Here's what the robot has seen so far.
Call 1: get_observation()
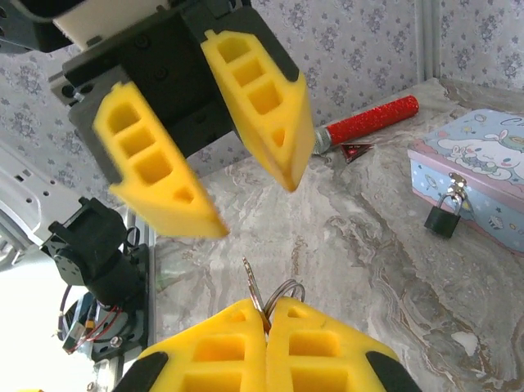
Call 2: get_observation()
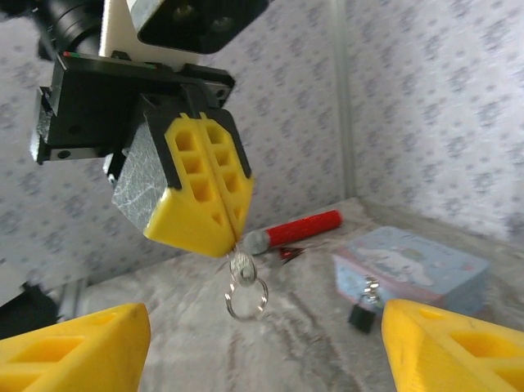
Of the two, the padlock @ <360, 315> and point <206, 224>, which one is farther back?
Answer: The padlock @ <360, 315>.
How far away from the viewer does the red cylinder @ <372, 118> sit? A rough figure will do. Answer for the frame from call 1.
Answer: 61 centimeters.
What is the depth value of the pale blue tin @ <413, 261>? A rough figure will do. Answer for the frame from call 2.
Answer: 44 centimeters.
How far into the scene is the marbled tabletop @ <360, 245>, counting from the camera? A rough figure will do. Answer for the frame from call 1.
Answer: 41 centimeters.
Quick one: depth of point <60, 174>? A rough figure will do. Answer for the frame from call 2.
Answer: 64 centimeters.
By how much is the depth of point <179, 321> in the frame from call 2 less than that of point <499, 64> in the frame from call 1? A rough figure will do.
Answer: 11 centimeters.
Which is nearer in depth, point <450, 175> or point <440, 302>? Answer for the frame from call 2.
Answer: Point <440, 302>.
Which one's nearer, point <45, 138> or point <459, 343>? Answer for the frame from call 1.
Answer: Point <459, 343>.
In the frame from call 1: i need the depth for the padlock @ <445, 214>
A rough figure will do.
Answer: 37 centimeters.
